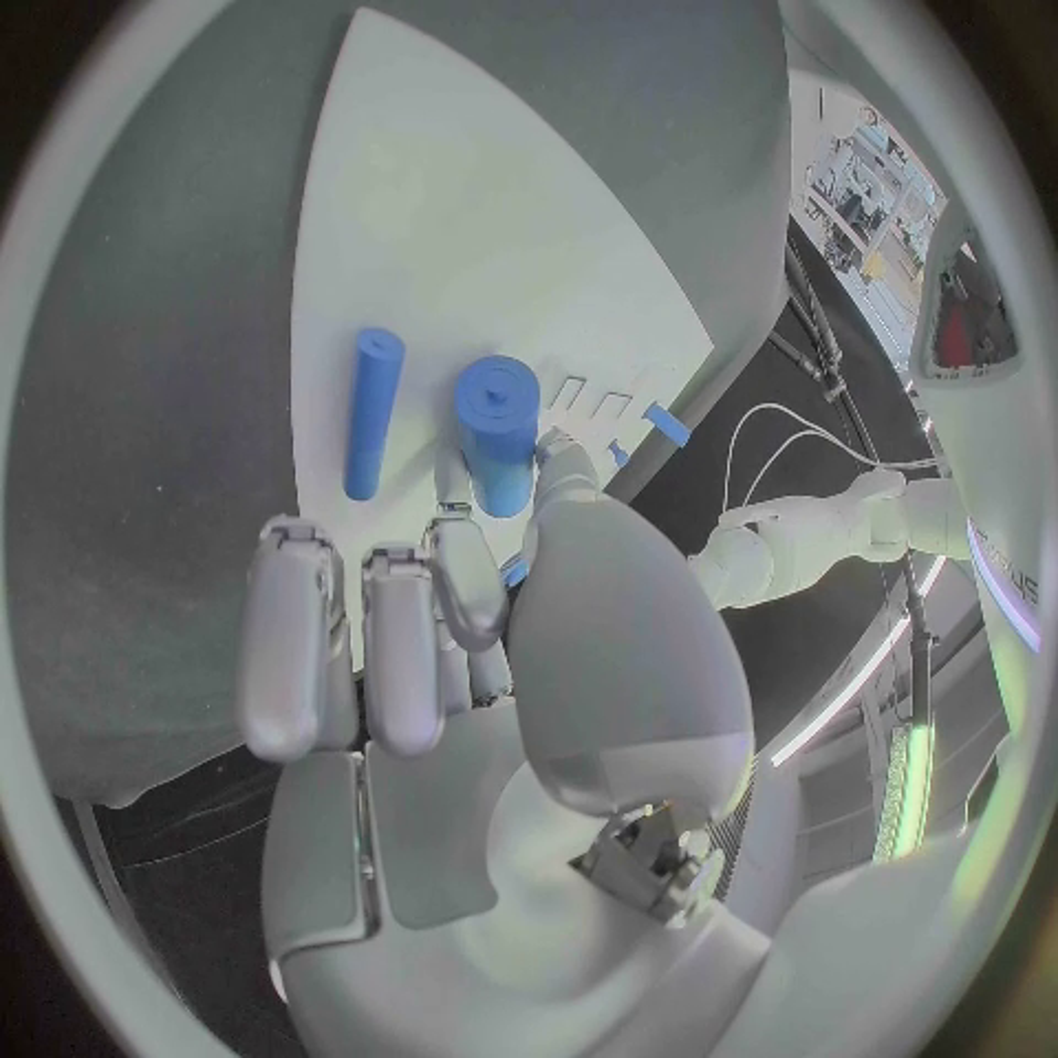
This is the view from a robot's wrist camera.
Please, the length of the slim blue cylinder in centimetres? 4.7
